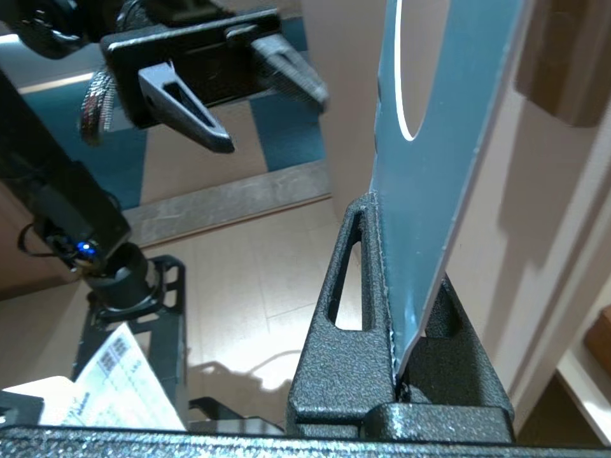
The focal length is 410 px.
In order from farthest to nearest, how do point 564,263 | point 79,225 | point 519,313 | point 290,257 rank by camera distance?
point 290,257 → point 79,225 → point 519,313 → point 564,263

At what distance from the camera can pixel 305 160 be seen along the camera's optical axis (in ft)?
5.423

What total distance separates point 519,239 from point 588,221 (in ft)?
0.325

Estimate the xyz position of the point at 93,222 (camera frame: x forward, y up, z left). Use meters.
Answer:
(0.537, 0.007, 0.266)

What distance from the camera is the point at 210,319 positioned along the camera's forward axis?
126.8cm

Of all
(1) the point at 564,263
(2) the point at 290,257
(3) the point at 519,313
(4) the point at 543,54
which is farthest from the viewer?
(2) the point at 290,257

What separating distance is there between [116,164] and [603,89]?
1987 mm

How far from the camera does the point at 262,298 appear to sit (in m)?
1.268

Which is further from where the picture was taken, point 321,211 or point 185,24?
point 321,211

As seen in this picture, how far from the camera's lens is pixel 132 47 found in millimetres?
271

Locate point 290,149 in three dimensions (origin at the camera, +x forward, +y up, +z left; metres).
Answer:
(1.728, 0.332, 0.059)

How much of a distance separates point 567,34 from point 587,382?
0.488 metres

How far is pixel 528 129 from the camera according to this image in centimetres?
33.6

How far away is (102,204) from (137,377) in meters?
0.240

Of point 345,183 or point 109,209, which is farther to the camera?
point 345,183

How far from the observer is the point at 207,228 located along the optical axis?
60.92 inches

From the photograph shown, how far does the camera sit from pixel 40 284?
1.534 metres

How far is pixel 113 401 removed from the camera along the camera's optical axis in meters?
0.387

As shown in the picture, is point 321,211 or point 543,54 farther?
point 321,211

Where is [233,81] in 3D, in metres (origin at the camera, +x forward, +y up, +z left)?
(0.309, 0.109, 0.053)

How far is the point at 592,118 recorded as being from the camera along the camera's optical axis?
0.857 ft

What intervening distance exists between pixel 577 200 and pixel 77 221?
0.540m

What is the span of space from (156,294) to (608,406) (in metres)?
0.665
